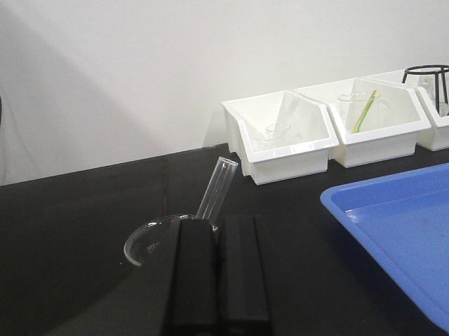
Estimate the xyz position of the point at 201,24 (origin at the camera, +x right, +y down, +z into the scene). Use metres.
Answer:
(-0.037, -0.281, 0.748)

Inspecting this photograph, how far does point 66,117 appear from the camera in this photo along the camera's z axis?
0.77 m

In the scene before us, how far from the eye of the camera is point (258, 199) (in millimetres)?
543

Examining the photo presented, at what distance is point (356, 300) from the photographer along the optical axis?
0.33 meters

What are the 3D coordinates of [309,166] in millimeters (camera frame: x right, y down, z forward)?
(155, 22, 592)

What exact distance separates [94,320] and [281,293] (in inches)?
1.56

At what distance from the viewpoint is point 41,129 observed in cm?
76.9

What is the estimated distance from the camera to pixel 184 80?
77.9 cm

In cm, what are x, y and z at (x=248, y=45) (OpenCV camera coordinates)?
(6.7, -24.3, 77.5)

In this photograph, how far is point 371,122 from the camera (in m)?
0.68

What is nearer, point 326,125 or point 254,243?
point 254,243

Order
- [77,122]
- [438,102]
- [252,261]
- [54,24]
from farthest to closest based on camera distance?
1. [77,122]
2. [54,24]
3. [438,102]
4. [252,261]

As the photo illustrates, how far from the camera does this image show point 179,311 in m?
0.07

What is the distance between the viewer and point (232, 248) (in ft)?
0.30

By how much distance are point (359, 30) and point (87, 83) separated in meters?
0.63

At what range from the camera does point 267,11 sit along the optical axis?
75.9 centimetres

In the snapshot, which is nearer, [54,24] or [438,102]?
[438,102]

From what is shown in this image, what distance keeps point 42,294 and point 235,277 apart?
0.41m

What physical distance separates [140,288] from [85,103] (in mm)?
755

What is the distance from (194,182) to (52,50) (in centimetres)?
41.3

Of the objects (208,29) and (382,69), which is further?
(382,69)

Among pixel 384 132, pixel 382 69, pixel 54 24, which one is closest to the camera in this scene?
pixel 384 132

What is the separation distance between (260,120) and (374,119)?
9.03 inches
